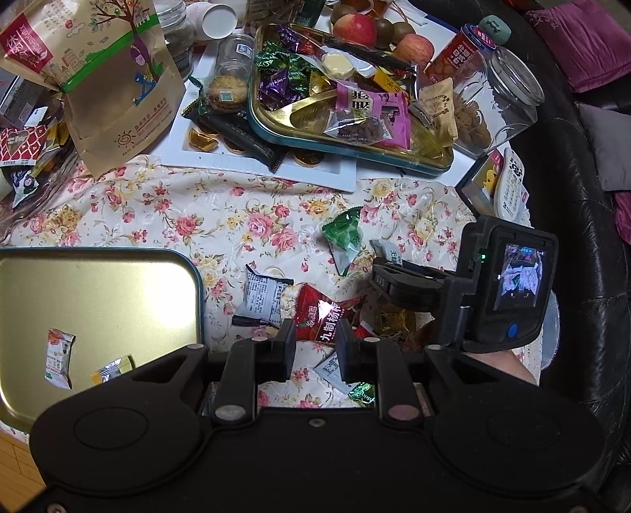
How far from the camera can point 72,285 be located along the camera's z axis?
0.24 metres

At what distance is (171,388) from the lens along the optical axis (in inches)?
2.52

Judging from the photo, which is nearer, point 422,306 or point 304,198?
point 422,306

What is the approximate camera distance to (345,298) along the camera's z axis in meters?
0.34

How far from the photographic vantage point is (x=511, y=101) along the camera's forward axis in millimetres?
328

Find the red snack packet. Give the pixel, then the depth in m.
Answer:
(321, 319), 0.292 m

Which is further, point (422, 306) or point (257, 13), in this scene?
point (257, 13)

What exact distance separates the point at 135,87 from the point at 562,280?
0.94m

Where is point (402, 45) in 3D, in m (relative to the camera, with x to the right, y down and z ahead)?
(0.150, -0.379, 0.411)

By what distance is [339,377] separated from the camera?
0.30 meters

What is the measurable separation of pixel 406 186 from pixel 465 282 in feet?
0.74

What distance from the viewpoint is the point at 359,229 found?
0.33 meters

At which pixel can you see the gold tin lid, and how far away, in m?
[98,284], 0.250 m

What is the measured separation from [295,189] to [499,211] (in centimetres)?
29.7

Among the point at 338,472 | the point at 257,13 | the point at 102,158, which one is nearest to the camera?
the point at 338,472

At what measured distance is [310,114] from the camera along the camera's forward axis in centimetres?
30.8

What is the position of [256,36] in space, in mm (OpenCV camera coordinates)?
(-81, -284, 296)

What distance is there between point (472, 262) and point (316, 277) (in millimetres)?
188

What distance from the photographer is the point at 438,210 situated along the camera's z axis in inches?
15.65
